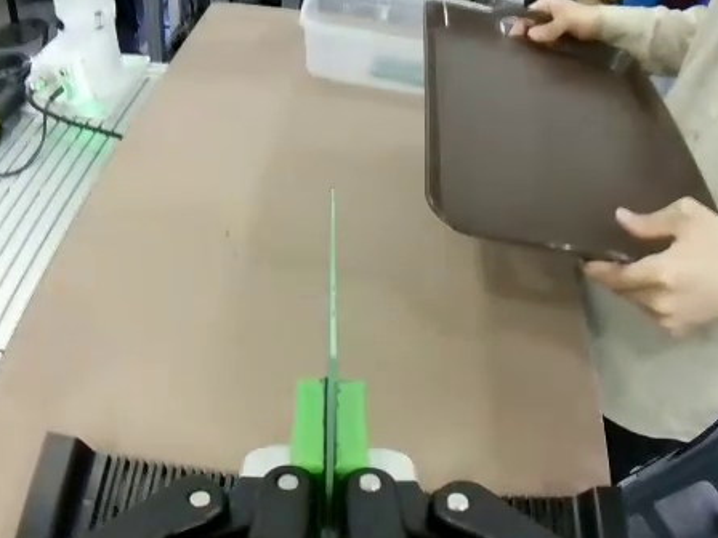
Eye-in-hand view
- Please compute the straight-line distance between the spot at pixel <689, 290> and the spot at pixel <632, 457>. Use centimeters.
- 44.9 centimeters
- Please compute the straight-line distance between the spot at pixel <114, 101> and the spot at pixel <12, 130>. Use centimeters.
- 20.6 centimeters
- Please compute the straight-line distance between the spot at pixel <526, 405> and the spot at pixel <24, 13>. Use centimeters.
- 343.9 centimeters
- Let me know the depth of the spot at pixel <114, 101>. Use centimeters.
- 98.1 centimeters
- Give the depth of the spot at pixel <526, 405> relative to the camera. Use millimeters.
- 538 millimeters
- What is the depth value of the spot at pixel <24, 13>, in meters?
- 2.718 meters
